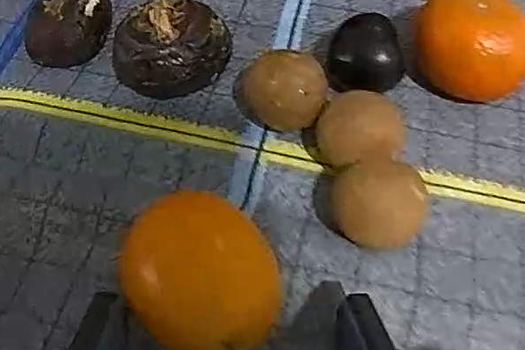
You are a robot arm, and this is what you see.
Cutting a taut straight cable from the camera to each object, which object, the small dark fruit at 69,22 or the orange at 197,272, gets the longer cable?
[A] the orange
[B] the small dark fruit

[B]

At a constant speed, which of the small dark fruit at 69,22 or the orange at 197,272 would the camera reach later if heading straight for it?
[A] the small dark fruit
[B] the orange

[A]

Trimming a strip off just one side edge, which side, left or right, would you crop to cut out the tangerine at 476,46 but keep the orange at 197,272?
[A] left
[B] right

[B]

When shrinking the frame from the left edge only, which survives the crop longest, the orange at 197,272 or the tangerine at 476,46?
[A] the tangerine
[B] the orange

[A]

If a level laser beam moves upward across the image from its bottom, which of the tangerine at 476,46 or the orange at 197,272 does it cross first?
[A] the orange
[B] the tangerine

[A]

Scanning sideways across the image, starting from which edge, left or right, would the small dark fruit at 69,22 turn up later?
[A] left
[B] right

[B]

